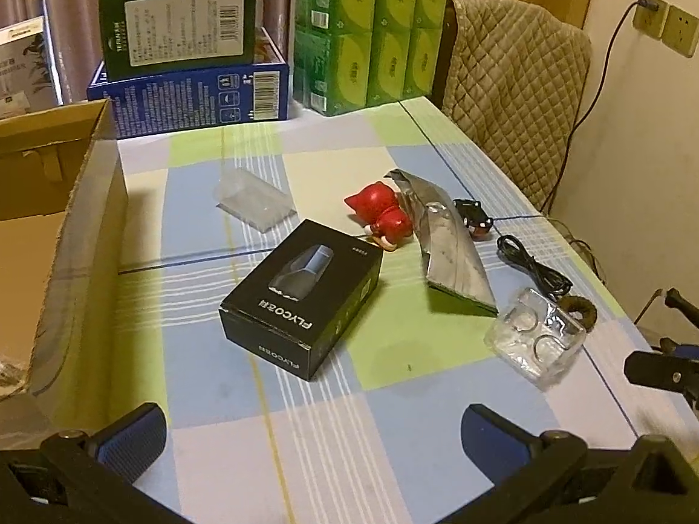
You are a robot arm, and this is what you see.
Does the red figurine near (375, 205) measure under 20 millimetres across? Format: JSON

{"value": false}

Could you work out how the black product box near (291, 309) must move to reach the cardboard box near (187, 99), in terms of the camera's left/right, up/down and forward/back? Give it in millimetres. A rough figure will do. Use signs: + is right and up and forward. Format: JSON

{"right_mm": -159, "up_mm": 283, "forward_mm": 231}

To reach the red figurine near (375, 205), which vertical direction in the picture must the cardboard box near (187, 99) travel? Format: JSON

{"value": "down"}

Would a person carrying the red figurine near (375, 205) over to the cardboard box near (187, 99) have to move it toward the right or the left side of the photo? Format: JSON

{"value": "left"}

